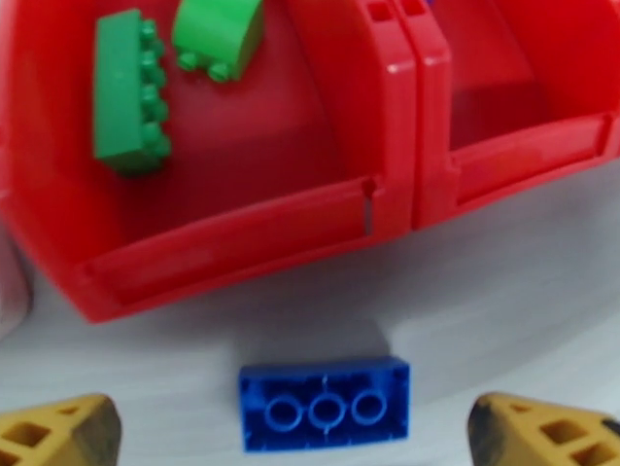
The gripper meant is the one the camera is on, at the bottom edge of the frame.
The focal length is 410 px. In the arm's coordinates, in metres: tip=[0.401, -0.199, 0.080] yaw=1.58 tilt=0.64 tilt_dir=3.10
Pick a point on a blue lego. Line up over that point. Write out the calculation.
Blue lego: pixel (338, 404)
Where the gripper would land: (285, 382)
Gap right in the picture ≈ 0.020 m
Gap up in the picture ≈ -0.008 m
Picture right, in the arm's axes = (cos(yaw), sin(yaw)) = (cos(1.58), sin(1.58)) = (-0.009, 1.000)
Picture up, in the arm's axes = (-sin(yaw), cos(yaw)) = (-1.000, -0.009)
Move = gap right × picture right + gap up × picture up = 0.020 × (-0.009, 1.000) + (-0.008) × (-1.000, -0.009) = (0.008, 0.020) m
Target = tip + move = (0.401, -0.199) + (0.008, 0.020) = (0.409, -0.179) m
Length of the move = √(0.008² + 0.020²) = 0.022 m
Lined up before the move (within 0.02 m)? 0.022 ≥ 0.02, so no
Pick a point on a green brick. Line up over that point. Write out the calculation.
Green brick: pixel (130, 108)
Where the gripper would land: (285, 382)
Gap right in the picture ≈ -0.058 m
Gap up in the picture ≈ 0.098 m
Picture right, in the arm's axes = (cos(yaw), sin(yaw)) = (cos(1.58), sin(1.58)) = (-0.009, 1.000)
Picture up, in the arm's axes = (-sin(yaw), cos(yaw)) = (-1.000, -0.009)
Move = gap right × picture right + gap up × picture up = -0.058 × (-0.009, 1.000) + 0.098 × (-1.000, -0.009) = (-0.097, -0.059) m
Target = tip + move = (0.401, -0.199) + (-0.097, -0.059) = (0.304, -0.258) m
Length of the move = √((-0.097)² + (-0.059)²) = 0.114 m
Lined up before the move (within 0.02 m)? 0.114 ≥ 0.02, so no
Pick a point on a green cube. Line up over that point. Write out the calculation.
Green cube: pixel (220, 17)
Where the gripper would land: (285, 382)
Gap right in the picture ≈ -0.028 m
Gap up in the picture ≈ 0.139 m
Picture right, in the arm's axes = (cos(yaw), sin(yaw)) = (cos(1.58), sin(1.58)) = (-0.009, 1.000)
Picture up, in the arm's axes = (-sin(yaw), cos(yaw)) = (-1.000, -0.009)
Move = gap right × picture right + gap up × picture up = -0.028 × (-0.009, 1.000) + 0.139 × (-1.000, -0.009) = (-0.139, -0.029) m
Target = tip + move = (0.401, -0.199) + (-0.139, -0.029) = (0.262, -0.228) m
Length of the move = √((-0.139)² + (-0.029)²) = 0.142 m
Lined up before the move (within 0.02 m)? 0.142 ≥ 0.02, so no
